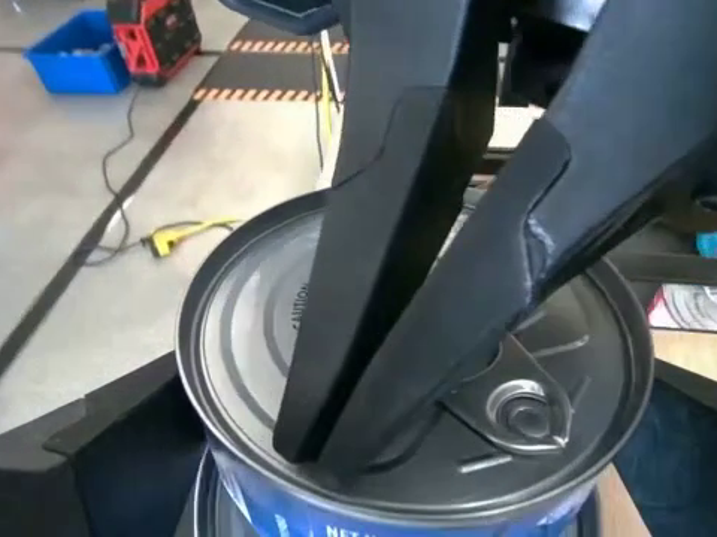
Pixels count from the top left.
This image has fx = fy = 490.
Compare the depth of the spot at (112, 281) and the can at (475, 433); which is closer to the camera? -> can at (475, 433)
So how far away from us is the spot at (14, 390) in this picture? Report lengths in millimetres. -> 1310
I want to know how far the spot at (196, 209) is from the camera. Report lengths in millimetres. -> 1790
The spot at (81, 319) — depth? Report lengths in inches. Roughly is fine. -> 58
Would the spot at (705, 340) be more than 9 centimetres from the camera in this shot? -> yes
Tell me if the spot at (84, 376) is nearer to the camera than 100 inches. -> yes
